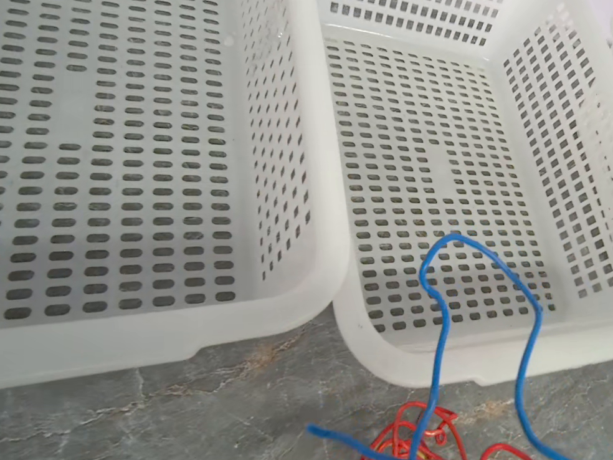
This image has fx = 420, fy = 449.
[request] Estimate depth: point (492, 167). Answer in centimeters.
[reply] Roughly 36.2 cm from the viewpoint.
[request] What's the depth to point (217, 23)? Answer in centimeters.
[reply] That's 36.7 cm.
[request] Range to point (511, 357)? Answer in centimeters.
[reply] Somewhere near 18.2 cm.
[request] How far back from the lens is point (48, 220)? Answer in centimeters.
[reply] The camera is 28.4 cm from point (48, 220).
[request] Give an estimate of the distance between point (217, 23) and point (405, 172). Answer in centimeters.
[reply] Looks like 17.8 cm.
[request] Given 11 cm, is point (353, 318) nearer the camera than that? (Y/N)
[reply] N
